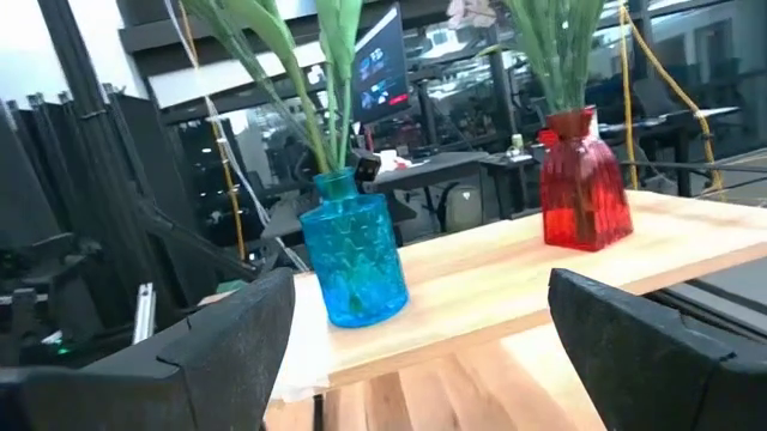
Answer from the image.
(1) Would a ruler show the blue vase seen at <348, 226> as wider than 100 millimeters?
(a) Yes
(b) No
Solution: (b)
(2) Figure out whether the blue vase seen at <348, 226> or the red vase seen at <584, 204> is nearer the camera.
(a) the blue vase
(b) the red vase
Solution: (a)
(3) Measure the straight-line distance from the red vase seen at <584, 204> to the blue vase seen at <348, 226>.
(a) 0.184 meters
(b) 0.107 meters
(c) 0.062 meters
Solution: (a)
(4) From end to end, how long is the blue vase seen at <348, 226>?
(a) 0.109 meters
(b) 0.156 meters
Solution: (a)
